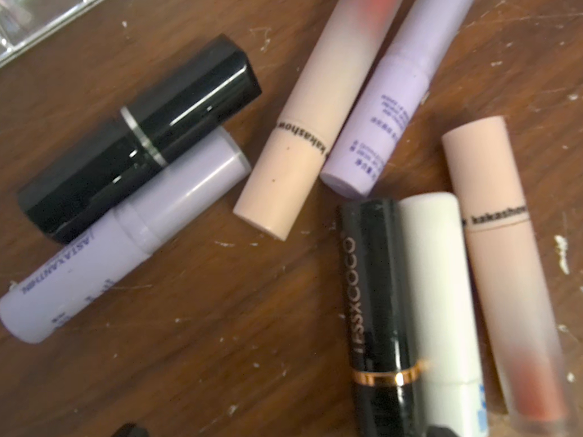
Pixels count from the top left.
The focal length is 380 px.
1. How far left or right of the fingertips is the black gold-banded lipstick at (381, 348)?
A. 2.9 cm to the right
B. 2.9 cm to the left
A
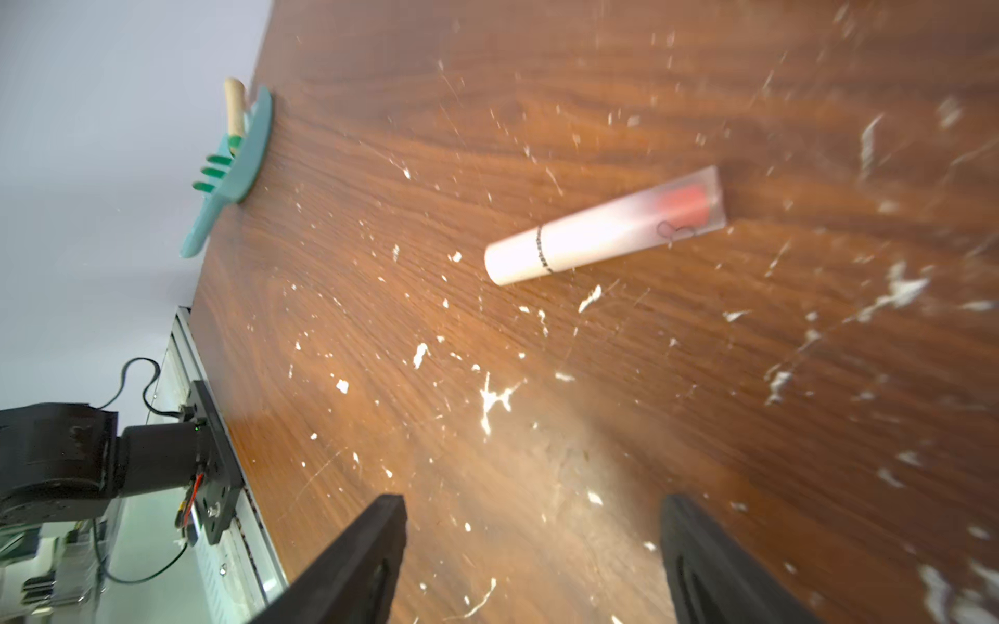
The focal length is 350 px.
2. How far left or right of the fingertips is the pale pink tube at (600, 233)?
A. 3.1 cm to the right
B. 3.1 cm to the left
A
